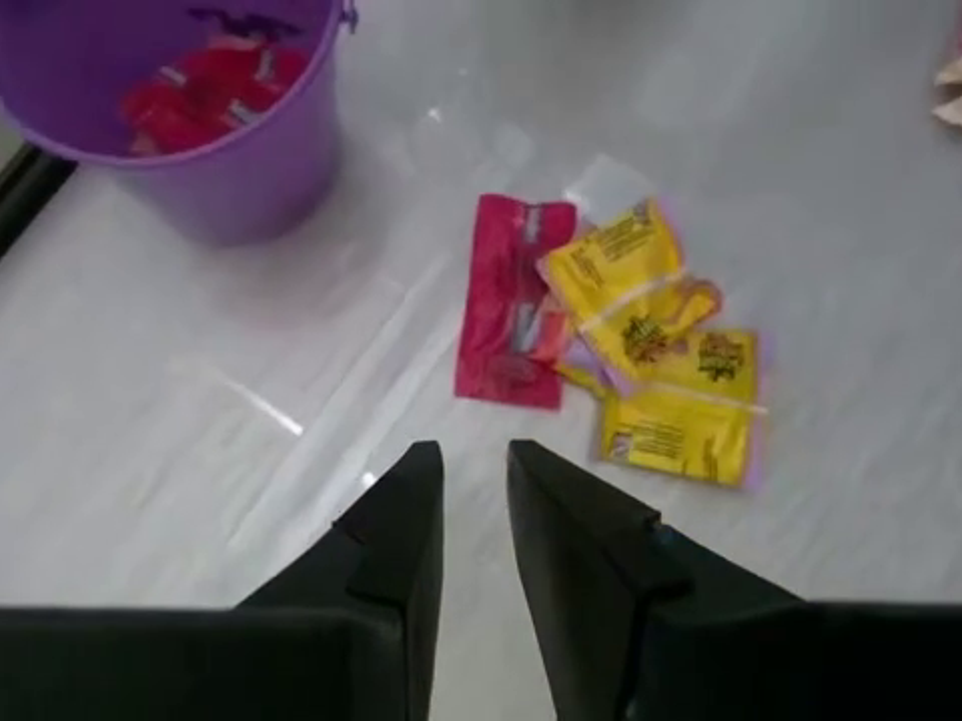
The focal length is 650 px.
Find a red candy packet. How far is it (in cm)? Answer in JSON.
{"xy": [514, 327], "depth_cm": 32.9}
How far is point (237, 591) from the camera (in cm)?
31.5
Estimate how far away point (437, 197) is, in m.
0.352
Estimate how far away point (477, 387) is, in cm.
32.8
